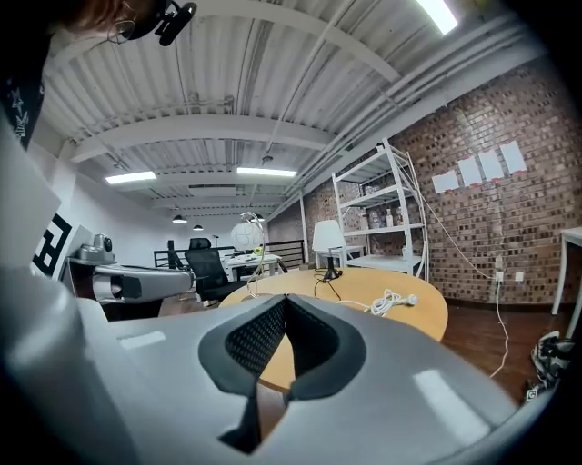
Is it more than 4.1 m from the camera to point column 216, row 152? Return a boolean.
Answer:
false
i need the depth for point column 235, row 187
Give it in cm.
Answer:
349.1 cm, roughly.
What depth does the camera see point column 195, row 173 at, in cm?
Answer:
274.0 cm or so.
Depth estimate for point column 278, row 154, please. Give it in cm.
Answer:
Close to 267.2 cm.
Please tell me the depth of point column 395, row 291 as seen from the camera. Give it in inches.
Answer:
About 17.8 in from the camera.
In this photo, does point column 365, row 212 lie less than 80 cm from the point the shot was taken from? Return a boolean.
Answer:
false
